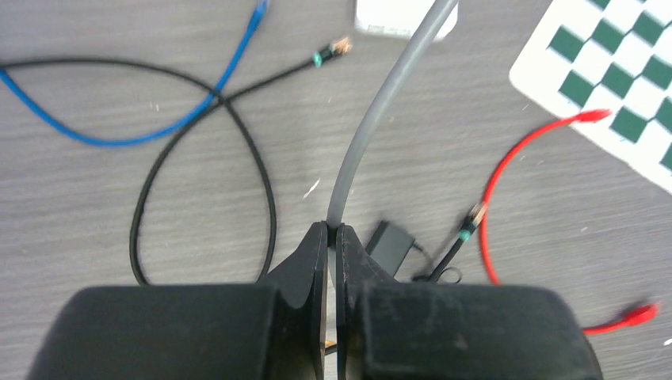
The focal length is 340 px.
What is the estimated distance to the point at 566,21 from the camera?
0.391 metres

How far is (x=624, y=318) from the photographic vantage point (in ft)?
1.263

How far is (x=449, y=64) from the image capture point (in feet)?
1.235

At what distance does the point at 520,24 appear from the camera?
0.386 metres

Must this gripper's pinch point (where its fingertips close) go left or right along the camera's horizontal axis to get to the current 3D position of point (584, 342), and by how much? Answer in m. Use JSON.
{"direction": "right", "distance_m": 0.026}

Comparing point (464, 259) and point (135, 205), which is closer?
point (135, 205)

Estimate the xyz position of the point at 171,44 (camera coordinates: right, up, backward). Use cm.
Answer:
(-16.9, 15.0, -34.8)

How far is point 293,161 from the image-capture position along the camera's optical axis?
35.6 centimetres

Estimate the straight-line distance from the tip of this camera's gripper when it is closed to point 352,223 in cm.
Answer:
21.2

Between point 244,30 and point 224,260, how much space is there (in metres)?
0.240

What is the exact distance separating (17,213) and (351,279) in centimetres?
39.5

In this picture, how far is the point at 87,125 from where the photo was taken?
338 millimetres

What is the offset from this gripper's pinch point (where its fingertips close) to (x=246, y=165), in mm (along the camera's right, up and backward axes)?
(-89, 45, -202)

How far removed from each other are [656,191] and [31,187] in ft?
2.214

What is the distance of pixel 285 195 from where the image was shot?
354 millimetres

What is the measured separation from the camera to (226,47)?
1.160ft

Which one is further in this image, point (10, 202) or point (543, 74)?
point (543, 74)

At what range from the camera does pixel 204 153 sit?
34.8cm

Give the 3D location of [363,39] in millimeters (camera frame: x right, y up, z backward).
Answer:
(29, 164, -368)

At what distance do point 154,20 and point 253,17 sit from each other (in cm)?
10.3

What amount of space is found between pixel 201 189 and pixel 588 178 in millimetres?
427

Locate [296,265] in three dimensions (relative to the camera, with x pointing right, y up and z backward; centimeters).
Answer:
(-1.1, -2.1, -9.7)

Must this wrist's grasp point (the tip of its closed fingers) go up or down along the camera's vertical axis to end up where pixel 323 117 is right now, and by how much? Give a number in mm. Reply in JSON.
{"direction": "up", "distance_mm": 96}

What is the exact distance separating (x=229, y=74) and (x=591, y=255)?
44.5 centimetres
